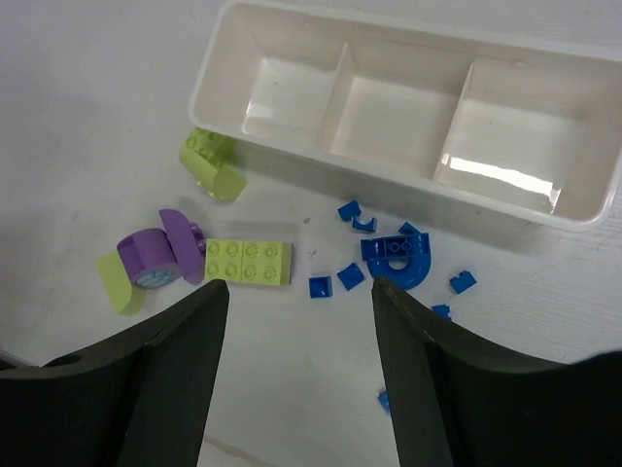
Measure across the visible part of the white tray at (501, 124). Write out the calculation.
Real span ~ 9.7 cm
Edges: (396, 182), (427, 25)
Span in the image = sqrt((427 - 396)**2 + (182 - 25)**2) = 160 px
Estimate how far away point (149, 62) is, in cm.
37.2
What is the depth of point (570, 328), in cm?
25.1
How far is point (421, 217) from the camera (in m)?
0.28
